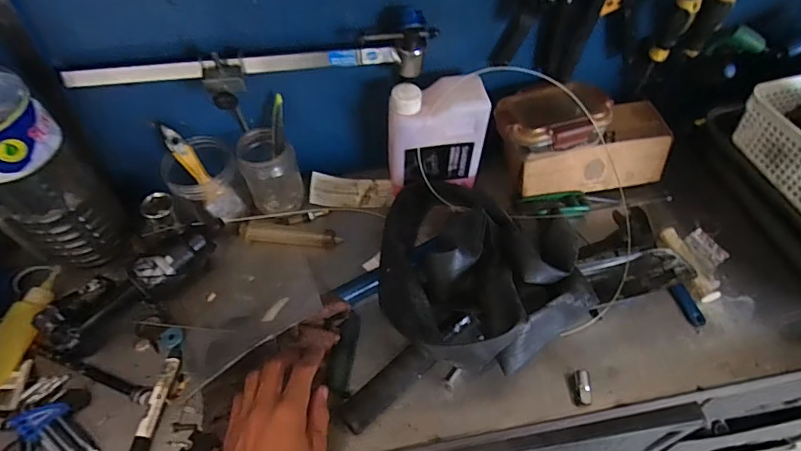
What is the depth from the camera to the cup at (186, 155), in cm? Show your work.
Edges: (154, 123), (236, 218)
Real size across the line of sight ≈ 16.8 cm
Size in pixels = √((236 − 154)² + (218 − 123)²) = 125 px
Focal length ≈ 480 px
Distance from the camera = focal length × real size ÷ size in pixels = 480 × 16.8 ÷ 125 = 64.5 cm
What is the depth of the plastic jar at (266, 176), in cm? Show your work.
Edges: (257, 128), (280, 213)
Real size across the line of sight ≈ 12.2 cm
Size in pixels = √((280 − 257)² + (213 − 128)²) = 88 px
Distance from the camera = focal length × real size ÷ size in pixels = 480 × 12.2 ÷ 88 = 66.5 cm
